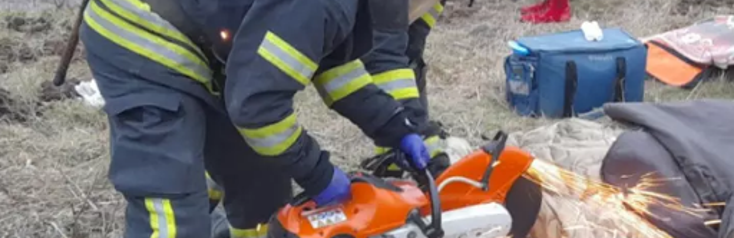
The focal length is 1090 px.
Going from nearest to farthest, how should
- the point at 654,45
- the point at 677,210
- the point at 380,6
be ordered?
the point at 380,6
the point at 677,210
the point at 654,45

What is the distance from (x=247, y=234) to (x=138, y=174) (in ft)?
2.62

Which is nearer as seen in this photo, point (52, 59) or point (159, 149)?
point (159, 149)

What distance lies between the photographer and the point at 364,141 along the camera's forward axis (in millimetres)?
5074

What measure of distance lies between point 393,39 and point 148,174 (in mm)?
1020

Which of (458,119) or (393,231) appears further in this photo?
(458,119)

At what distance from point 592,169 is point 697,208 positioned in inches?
17.0

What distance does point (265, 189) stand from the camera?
11.7 ft

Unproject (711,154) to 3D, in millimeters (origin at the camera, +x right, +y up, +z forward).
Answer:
(1185, -121, 3697)

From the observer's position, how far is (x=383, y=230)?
117 inches

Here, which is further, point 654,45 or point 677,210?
point 654,45

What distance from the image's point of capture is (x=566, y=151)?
13.1 feet

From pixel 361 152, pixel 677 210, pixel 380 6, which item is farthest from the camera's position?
pixel 361 152

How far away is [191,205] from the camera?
2932 mm

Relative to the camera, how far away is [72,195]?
4593 mm

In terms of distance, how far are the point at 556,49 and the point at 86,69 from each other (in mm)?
2859

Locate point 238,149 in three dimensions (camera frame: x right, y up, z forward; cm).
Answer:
(-40, -10, 344)

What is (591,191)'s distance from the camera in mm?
3820

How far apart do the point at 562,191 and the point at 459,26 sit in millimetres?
3858

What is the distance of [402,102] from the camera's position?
12.0ft

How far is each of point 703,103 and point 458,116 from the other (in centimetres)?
155

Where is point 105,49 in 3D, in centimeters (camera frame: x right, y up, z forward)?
(-69, 18, 294)

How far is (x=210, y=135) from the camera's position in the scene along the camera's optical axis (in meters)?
3.35
